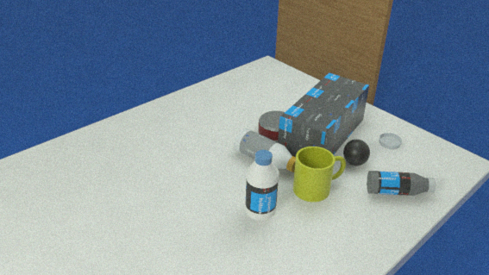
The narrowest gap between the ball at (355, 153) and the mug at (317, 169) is 46 millimeters.
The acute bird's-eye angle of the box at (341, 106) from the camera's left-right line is 57 deg.
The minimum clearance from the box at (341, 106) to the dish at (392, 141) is 63 millimeters.
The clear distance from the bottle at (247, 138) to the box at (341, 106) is 10 millimeters.
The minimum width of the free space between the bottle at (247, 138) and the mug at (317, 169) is 13 millimeters.
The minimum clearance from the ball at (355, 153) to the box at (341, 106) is 22 millimeters.
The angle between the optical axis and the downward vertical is 56 deg.
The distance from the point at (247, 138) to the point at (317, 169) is 192 millimeters.
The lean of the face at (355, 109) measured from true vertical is 0 deg.
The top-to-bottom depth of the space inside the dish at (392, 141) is 9 millimeters.
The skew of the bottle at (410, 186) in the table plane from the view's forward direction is 88 deg.
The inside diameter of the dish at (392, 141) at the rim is 50 millimeters.
